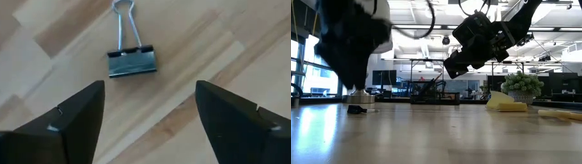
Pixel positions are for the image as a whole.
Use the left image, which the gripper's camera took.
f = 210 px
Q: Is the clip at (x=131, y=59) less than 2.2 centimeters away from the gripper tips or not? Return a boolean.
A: false
